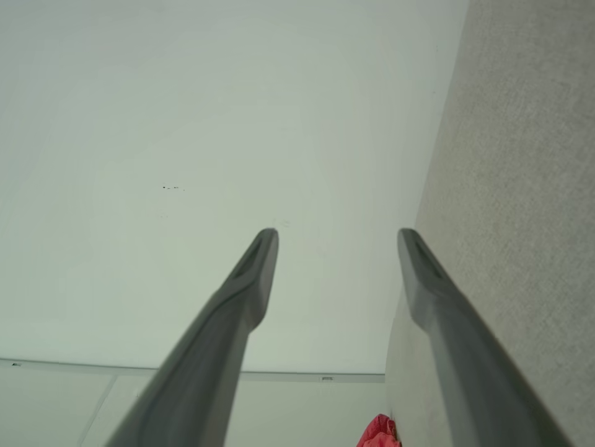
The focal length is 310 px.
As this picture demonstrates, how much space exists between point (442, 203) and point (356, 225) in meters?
0.379

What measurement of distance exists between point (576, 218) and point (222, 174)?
0.619 metres

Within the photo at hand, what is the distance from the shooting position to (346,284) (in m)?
0.837

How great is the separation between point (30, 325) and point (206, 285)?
2.247ft

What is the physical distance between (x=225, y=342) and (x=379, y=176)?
0.602 meters

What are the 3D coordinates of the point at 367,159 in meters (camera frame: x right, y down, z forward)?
(0.144, -0.131, 0.609)

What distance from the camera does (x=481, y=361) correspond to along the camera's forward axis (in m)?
0.060

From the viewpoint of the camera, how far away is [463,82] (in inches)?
11.37

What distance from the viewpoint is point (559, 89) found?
0.507 feet

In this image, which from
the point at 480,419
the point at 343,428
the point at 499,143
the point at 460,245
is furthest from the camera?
the point at 343,428

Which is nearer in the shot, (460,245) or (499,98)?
(499,98)

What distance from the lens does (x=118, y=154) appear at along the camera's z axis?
2.194 ft

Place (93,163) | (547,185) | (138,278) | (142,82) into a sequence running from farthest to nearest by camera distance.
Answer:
1. (138,278)
2. (93,163)
3. (142,82)
4. (547,185)

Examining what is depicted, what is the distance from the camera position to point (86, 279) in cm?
91.8

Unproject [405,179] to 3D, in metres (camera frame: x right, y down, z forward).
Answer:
(0.231, -0.094, 0.625)

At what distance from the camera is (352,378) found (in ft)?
3.735

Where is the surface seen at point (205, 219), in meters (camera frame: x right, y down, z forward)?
(-0.216, -0.010, 0.749)

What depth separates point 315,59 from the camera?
0.513 meters

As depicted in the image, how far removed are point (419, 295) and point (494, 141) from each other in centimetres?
20.5

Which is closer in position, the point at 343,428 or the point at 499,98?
the point at 499,98

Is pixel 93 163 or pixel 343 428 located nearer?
pixel 93 163

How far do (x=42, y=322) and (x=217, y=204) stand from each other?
835 mm

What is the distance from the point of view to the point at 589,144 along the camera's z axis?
13.5cm
